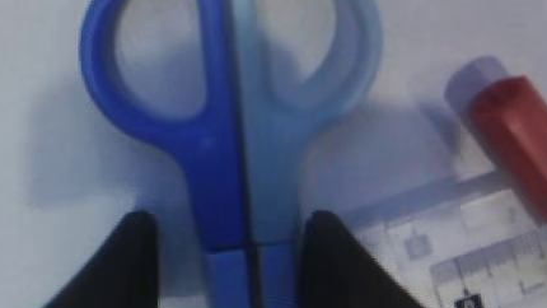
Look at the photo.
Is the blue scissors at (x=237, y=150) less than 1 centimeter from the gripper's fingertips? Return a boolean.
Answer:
false
